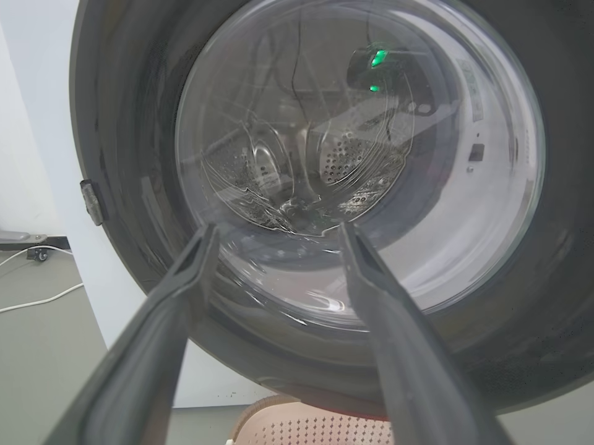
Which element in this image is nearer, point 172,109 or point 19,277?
point 172,109

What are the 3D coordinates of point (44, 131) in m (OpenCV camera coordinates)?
(-0.257, -0.092, 0.289)

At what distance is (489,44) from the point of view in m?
0.270

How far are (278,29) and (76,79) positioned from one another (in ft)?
0.627

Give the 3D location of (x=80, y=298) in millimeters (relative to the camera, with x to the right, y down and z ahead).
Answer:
(-591, 210, 802)

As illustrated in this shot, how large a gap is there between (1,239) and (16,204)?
13.4 cm

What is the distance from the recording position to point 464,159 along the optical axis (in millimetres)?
372

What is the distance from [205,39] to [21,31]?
165mm

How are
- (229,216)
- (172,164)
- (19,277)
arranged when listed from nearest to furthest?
(172,164)
(229,216)
(19,277)

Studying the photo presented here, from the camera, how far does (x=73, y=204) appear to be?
1.080 ft

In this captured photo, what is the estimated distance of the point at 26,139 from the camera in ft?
2.676

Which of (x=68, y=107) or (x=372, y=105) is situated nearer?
(x=68, y=107)

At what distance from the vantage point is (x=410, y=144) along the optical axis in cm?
37.9

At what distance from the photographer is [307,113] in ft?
1.157

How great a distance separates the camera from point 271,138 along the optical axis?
36.5 cm

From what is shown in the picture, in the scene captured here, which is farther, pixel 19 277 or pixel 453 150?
pixel 19 277

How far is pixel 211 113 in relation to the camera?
0.326 meters

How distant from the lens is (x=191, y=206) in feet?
1.184

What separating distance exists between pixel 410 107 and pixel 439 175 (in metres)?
0.094

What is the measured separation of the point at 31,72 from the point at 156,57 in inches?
5.02

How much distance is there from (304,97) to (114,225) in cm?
25.0

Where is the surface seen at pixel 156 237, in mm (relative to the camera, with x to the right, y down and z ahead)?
(-157, 17, 333)

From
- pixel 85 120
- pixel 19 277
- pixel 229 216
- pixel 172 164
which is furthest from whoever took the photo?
pixel 19 277
